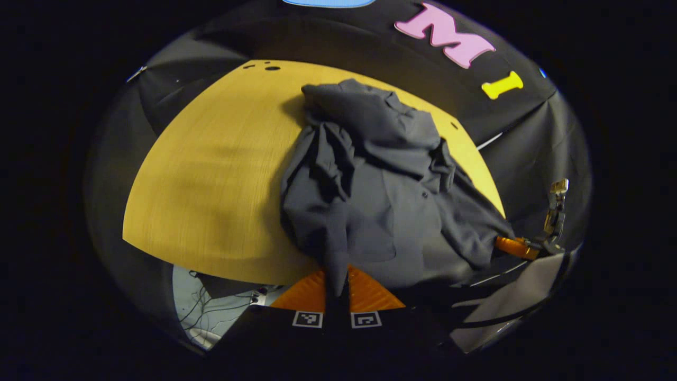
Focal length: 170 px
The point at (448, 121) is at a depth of 60.3 centimetres.
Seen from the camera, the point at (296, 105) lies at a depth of 32.9 centimetres.
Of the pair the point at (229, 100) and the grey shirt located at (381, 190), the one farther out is the point at (229, 100).
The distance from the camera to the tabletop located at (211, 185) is 20.1 centimetres.
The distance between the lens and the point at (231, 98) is 28.7 centimetres.
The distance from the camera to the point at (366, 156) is 25.8 centimetres.
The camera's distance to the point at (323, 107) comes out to 24.3 centimetres.
